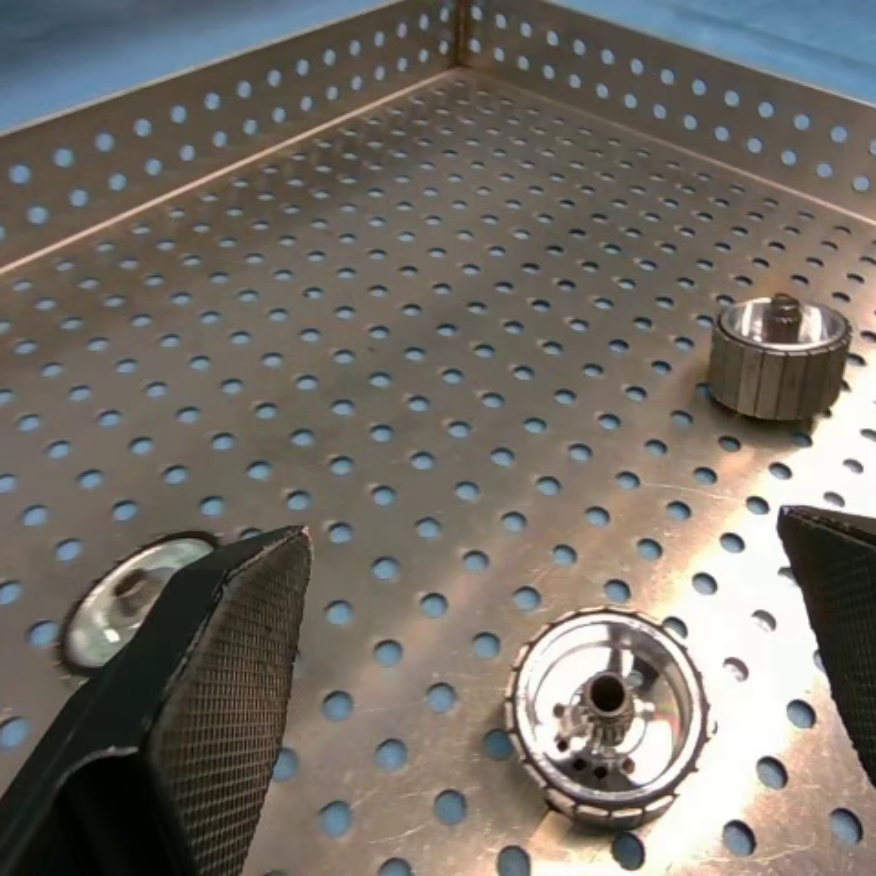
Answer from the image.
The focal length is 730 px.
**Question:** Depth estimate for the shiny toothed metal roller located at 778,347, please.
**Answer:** about 259mm

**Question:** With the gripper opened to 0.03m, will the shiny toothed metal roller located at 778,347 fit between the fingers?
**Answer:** no

